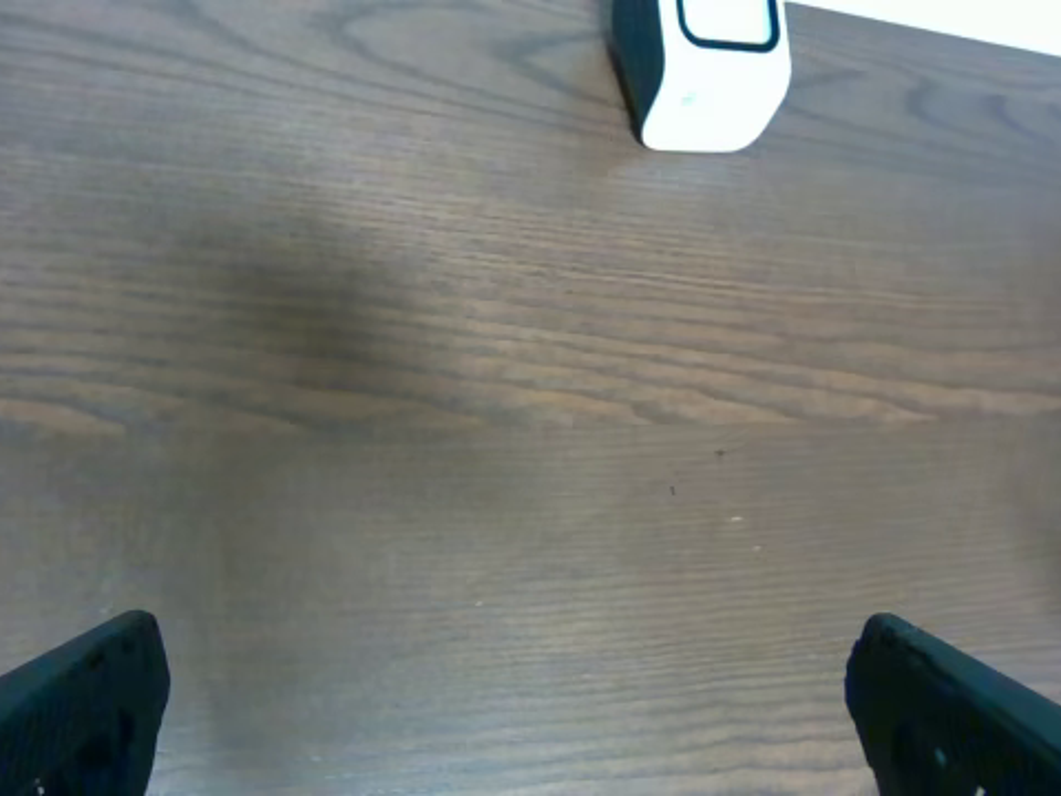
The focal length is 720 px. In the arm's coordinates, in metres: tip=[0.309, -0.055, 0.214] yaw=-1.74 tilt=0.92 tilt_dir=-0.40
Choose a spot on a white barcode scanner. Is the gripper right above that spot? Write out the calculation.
White barcode scanner: pixel (701, 47)
Where the gripper would land: (340, 699)
Offset right in the picture ≈ 0.157 m
Offset up in the picture ≈ 0.342 m
Picture right, in the arm's axes = (cos(yaw), sin(yaw)) = (cos(-1.74), sin(-1.74)) = (-0.168, -0.986)
Picture up, in the arm's axes = (-sin(yaw), cos(yaw)) = (0.986, -0.168)
Move = offset right × picture right + offset up × picture up = 0.157 × (-0.168, -0.986) + 0.342 × (0.986, -0.168) = (0.311, -0.212) m
Target = tip + move = (0.309, -0.055) + (0.311, -0.212) = (0.620, -0.267) m
Distance to move = √(0.311² + (-0.212)²) = 0.376 m
Lined up (within 0.02 m)? 0.376 ≥ 0.02, so no
